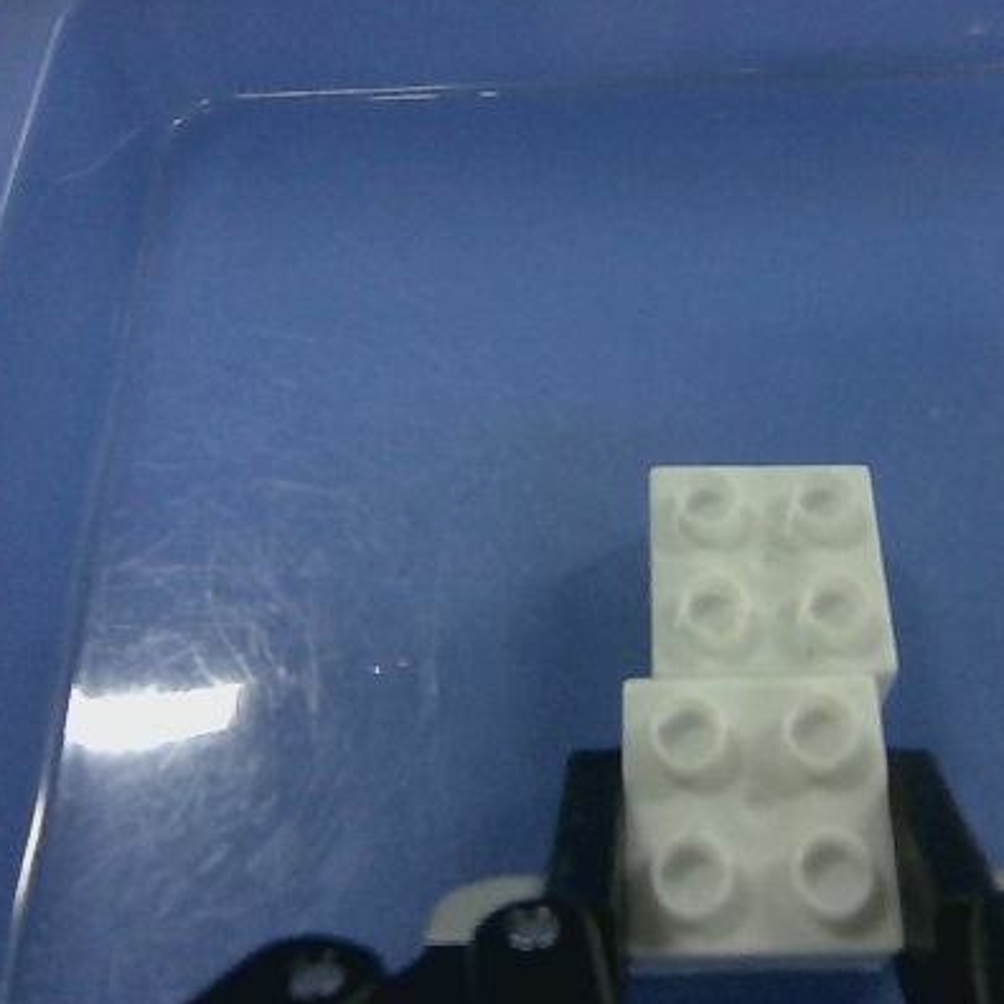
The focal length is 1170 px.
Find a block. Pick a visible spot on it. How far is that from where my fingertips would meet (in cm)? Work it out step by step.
Where the fingertips would meet: pixel (753, 833), depth: about 16.0 cm
Block: pixel (768, 563), depth: about 15.8 cm
Ahead = object depth - fingertip depth = 15.8 - 16.0 = -0.2 cm
Right of the fingertips: about 0.2 cm
Down from the fingertips: about -3.7 cm
Total distance = sqrt(ahead^2 + right^2 + down^2) = sqrt((-0.2)^2 + 0.2^2 + (-3.7)^2) = 3.7 cm
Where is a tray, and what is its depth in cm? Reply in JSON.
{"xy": [349, 232], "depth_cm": 22.1}
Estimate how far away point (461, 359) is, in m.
0.20
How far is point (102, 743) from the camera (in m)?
0.16
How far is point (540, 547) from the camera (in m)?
0.18
